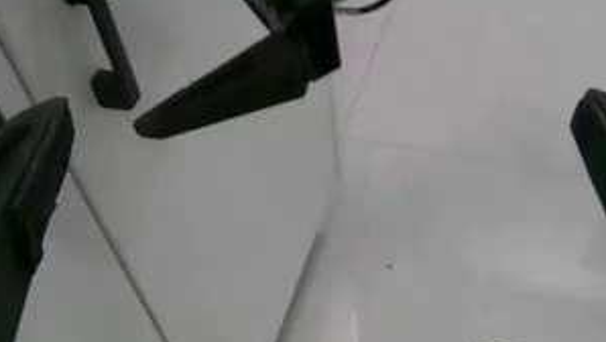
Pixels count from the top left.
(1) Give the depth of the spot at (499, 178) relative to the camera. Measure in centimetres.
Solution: Around 100.9 cm.
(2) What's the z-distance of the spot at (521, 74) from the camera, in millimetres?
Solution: I'd say 1129 mm.
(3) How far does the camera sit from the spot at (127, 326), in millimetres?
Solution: 458 mm from the camera.
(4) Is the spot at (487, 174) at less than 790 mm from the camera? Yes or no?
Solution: No.
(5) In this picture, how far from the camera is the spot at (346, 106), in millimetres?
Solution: 1121 mm from the camera.
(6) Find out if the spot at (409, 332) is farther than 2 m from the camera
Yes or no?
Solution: No.
